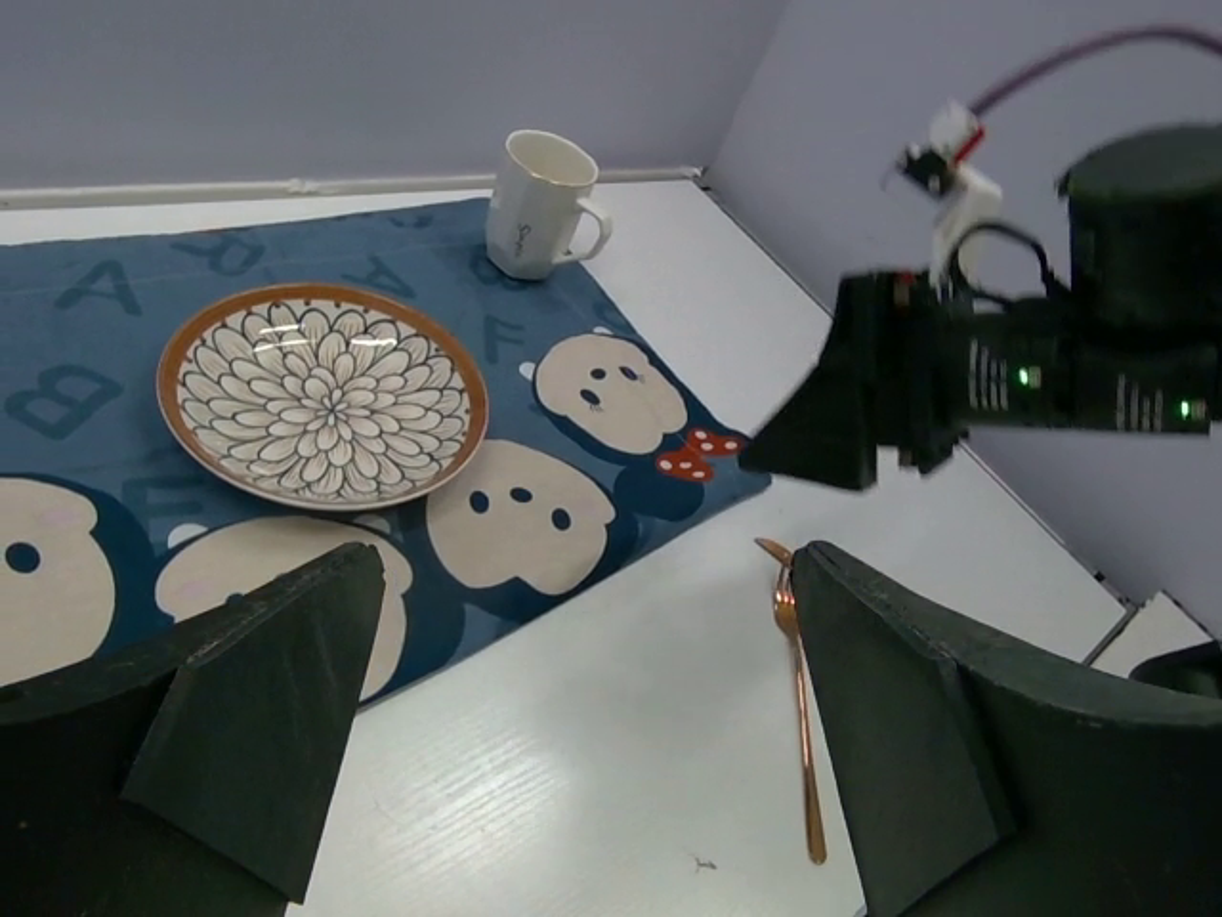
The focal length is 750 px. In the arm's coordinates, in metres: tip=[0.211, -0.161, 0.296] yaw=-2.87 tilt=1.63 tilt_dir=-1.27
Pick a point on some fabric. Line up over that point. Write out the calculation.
Fabric: pixel (604, 459)
Where the gripper would land: (399, 897)
Gap right in the picture ≈ 0.097 m
Gap up in the picture ≈ 0.311 m
Picture right, in the arm's axes = (cos(yaw), sin(yaw)) = (cos(-2.87), sin(-2.87)) = (-0.963, -0.268)
Picture up, in the arm's axes = (-sin(yaw), cos(yaw)) = (0.268, -0.963)
Move = gap right × picture right + gap up × picture up = 0.097 × (-0.963, -0.268) + 0.311 × (0.268, -0.963) = (-0.010, -0.325) m
New position = tip + move = (0.211, -0.161) + (-0.010, -0.325) = (0.201, -0.486) m
Distance to move = √((-0.010)² + (-0.325)²) = 0.325 m
Already lined up (within 0.02 m)? 0.325 ≥ 0.02, so no
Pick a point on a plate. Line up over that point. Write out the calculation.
Plate: pixel (319, 396)
Where the gripper would land: (399, 897)
Gap right in the picture ≈ -0.113 m
Gap up in the picture ≈ 0.297 m
Picture right, in the arm's axes = (cos(yaw), sin(yaw)) = (cos(-2.87), sin(-2.87)) = (-0.963, -0.268)
Picture up, in the arm's axes = (-sin(yaw), cos(yaw)) = (0.268, -0.963)
Move = gap right × picture right + gap up × picture up = -0.113 × (-0.963, -0.268) + 0.297 × (0.268, -0.963) = (0.188, -0.256) m
New position = tip + move = (0.211, -0.161) + (0.188, -0.256) = (0.399, -0.417) m
Distance to move = √(0.188² + (-0.256)²) = 0.318 m
Already lined up (within 0.02 m)? 0.318 ≥ 0.02, so no
